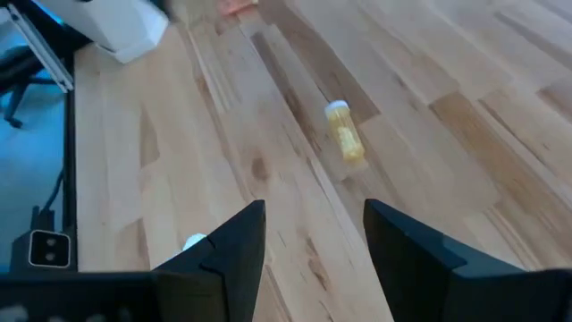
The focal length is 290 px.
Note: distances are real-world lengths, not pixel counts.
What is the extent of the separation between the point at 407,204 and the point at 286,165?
0.440ft

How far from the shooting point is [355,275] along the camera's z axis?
0.263m

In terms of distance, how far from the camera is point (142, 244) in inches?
13.19

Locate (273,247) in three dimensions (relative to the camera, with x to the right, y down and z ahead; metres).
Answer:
(-0.019, 0.087, 0.293)

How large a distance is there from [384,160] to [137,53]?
0.447 meters

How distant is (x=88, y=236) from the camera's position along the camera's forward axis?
0.361 metres

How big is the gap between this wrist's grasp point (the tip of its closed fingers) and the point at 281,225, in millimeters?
199

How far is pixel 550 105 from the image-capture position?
282mm

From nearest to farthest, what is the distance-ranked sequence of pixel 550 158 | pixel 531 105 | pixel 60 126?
pixel 550 158 → pixel 531 105 → pixel 60 126

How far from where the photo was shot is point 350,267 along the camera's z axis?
266mm

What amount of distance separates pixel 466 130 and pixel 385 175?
9.4cm

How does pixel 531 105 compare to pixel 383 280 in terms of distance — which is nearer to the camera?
pixel 383 280

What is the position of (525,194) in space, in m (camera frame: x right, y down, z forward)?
(0.208, 0.030, 0.254)

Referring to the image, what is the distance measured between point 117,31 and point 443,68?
0.477m

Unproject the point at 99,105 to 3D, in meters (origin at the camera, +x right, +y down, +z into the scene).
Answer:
(-0.315, -0.090, 0.470)

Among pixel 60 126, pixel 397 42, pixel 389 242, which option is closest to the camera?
pixel 389 242

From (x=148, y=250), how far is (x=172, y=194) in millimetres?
69

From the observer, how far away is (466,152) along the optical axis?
0.284 metres

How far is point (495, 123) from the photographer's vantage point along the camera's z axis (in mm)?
288

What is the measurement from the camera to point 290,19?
43.8cm

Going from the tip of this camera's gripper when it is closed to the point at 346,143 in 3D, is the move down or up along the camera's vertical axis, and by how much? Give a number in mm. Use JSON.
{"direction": "up", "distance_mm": 38}

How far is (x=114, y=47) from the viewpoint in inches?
18.64

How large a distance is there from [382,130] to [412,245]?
26.2 cm

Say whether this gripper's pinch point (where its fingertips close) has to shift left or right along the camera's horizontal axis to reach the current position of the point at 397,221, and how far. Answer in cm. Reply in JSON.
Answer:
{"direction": "right", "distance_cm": 2.0}

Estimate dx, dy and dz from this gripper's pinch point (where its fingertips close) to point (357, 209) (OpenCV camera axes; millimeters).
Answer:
(55, 30, 179)

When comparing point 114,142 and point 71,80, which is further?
point 71,80

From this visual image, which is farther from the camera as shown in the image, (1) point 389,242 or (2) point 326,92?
(2) point 326,92
